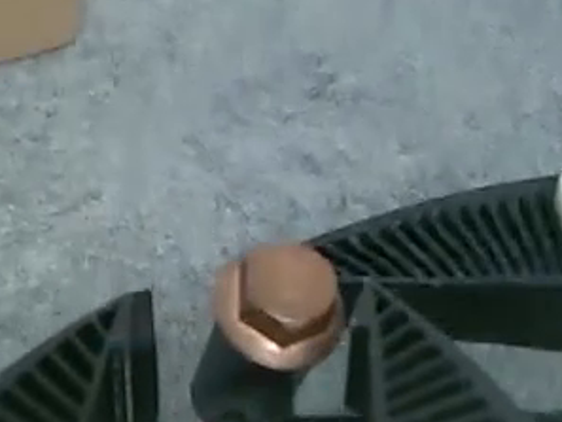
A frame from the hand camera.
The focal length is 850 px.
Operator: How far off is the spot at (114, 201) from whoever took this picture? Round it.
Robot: 35 centimetres or so.
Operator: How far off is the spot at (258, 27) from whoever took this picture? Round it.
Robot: 45 centimetres or so.
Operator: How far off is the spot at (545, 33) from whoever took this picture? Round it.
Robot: 54 centimetres or so.
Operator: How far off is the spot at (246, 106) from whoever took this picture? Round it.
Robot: 41 centimetres or so.
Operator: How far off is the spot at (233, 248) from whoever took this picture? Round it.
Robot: 35 centimetres or so.
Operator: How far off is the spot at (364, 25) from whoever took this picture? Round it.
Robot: 48 centimetres or so.
